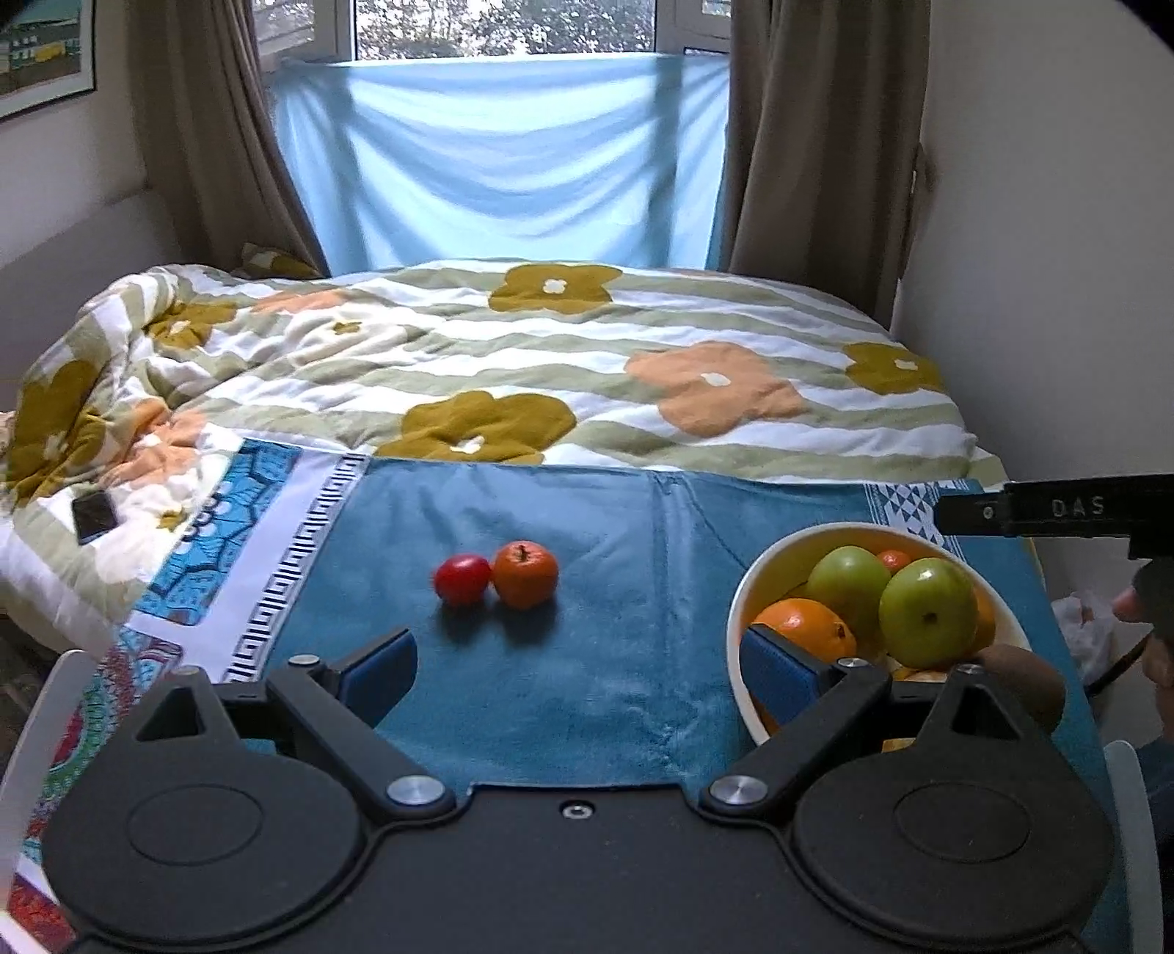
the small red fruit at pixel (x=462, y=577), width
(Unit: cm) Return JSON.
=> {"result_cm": 3}
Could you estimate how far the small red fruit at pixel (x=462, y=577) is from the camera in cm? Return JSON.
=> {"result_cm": 30}
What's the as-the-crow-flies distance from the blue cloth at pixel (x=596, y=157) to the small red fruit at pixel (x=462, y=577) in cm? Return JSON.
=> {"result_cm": 143}
